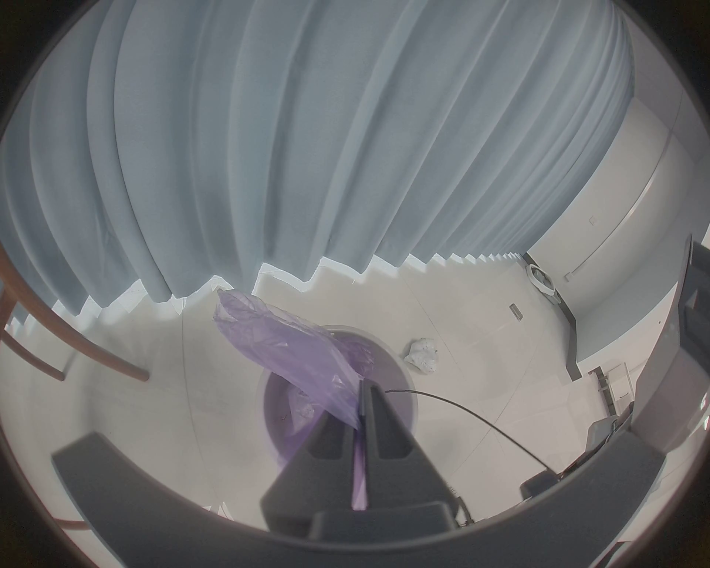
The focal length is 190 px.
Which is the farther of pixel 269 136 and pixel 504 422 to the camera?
pixel 504 422

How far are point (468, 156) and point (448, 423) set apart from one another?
80.2 cm

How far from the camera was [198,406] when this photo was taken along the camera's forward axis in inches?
12.11

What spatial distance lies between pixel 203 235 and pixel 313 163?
313 millimetres

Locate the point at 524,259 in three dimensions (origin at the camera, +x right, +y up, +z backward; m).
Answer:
(2.161, 0.320, -1.908)

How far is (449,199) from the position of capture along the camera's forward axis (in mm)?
659

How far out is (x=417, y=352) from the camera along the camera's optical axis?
1.807ft

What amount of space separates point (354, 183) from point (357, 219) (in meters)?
0.111

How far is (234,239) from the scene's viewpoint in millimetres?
337

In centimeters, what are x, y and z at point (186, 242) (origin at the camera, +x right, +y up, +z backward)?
(-37.8, 9.6, -34.3)

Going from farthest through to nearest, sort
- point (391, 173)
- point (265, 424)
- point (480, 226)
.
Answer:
point (480, 226), point (391, 173), point (265, 424)

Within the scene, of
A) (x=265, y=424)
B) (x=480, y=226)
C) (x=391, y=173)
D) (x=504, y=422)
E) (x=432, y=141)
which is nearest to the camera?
(x=265, y=424)

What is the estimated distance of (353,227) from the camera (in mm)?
580

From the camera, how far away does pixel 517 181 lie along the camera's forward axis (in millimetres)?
650

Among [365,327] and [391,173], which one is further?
[365,327]

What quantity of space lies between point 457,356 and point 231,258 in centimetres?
79.7

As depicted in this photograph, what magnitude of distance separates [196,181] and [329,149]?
0.905ft

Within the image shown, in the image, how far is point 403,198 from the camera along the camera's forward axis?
479mm

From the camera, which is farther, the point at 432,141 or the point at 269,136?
the point at 432,141

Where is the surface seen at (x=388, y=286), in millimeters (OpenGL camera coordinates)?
(137, -8, -751)

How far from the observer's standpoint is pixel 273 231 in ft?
1.610

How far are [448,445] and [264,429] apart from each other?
55.5 centimetres

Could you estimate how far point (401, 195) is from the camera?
1.550 ft
